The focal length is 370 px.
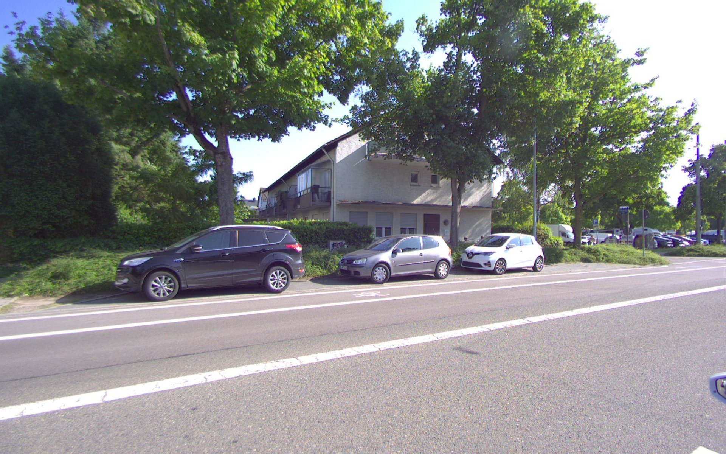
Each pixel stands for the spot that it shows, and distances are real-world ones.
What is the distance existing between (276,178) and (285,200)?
878 cm

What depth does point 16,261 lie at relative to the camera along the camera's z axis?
11911 millimetres

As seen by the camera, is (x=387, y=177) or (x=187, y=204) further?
(x=387, y=177)

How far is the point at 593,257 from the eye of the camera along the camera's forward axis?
2121 cm

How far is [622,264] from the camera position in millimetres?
18721

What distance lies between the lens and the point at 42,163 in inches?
527

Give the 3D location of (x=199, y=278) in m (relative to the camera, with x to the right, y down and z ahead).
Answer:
(-3.98, 1.12, 8.93)

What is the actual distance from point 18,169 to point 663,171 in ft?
91.5

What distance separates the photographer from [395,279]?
11964mm

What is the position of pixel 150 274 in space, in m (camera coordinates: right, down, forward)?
(-4.83, 0.96, 8.35)

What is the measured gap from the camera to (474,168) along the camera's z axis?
16399 millimetres

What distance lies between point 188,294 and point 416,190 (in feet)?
60.4

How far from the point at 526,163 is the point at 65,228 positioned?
83.8ft

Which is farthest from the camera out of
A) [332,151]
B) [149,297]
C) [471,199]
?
[471,199]

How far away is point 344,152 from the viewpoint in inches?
914

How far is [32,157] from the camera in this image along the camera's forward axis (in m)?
11.6

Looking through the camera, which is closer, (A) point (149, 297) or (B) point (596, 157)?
(A) point (149, 297)

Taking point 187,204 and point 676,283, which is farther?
point 187,204

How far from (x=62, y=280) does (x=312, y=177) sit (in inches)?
763

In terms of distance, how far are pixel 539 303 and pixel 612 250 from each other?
18.1 meters

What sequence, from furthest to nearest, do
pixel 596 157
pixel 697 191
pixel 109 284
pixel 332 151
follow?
pixel 697 191 > pixel 332 151 > pixel 596 157 > pixel 109 284

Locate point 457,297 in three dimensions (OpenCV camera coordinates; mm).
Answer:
(2058, 1466, 8378)

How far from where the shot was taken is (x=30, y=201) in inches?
467
